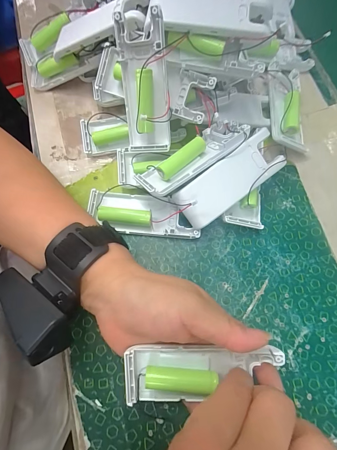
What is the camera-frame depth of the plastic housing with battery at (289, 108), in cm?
26.1
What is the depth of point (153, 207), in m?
0.227
